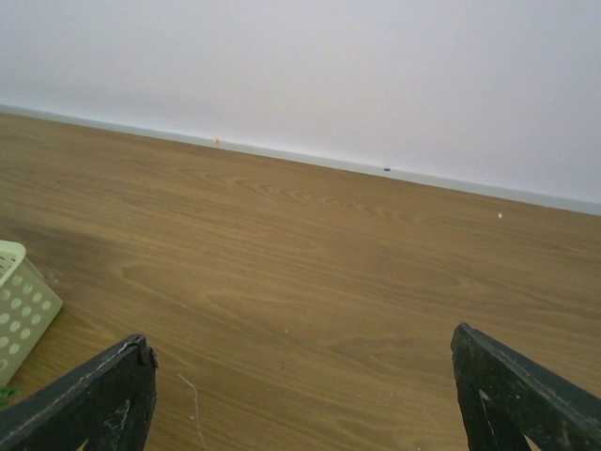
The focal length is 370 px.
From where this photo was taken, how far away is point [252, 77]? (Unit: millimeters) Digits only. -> 477
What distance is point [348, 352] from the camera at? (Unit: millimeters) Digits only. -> 330
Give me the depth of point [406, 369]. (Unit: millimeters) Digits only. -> 316
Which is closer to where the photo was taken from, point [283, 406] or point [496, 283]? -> point [283, 406]
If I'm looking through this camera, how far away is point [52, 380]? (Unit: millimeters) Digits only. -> 331
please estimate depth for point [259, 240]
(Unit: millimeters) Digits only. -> 424
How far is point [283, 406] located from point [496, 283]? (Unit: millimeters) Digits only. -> 237
